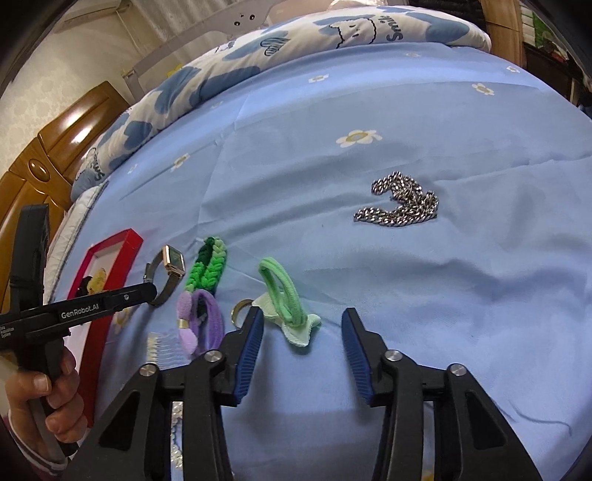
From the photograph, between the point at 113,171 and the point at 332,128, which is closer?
the point at 332,128

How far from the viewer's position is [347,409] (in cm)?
9.7

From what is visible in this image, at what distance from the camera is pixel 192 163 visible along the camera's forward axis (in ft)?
1.08

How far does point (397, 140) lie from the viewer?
198mm

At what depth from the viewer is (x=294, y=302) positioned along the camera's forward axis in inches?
4.45

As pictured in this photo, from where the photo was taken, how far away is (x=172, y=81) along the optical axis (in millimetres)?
555

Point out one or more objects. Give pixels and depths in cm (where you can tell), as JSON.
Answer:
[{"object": "gold ring", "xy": [241, 310]}, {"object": "pillow", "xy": [333, 33]}, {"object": "light green hair tie", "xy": [285, 296]}, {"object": "silver chain", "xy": [403, 205]}, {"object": "comb-like clip", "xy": [160, 346], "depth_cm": 15.7}]

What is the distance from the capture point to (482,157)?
15.3 cm

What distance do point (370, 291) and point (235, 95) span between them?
2.133ft

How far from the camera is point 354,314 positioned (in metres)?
0.11

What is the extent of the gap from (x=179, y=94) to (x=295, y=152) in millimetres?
692

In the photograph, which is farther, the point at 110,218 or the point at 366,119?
the point at 110,218

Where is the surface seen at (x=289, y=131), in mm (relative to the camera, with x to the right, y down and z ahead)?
(-15, -161, 270)

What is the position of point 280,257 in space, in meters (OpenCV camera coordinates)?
(-0.015, 0.003, 0.168)

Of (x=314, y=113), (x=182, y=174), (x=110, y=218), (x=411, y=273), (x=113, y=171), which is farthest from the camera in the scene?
(x=113, y=171)

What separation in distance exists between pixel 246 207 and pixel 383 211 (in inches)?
4.97

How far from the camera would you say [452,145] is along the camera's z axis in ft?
0.57

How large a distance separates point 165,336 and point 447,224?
0.783 ft
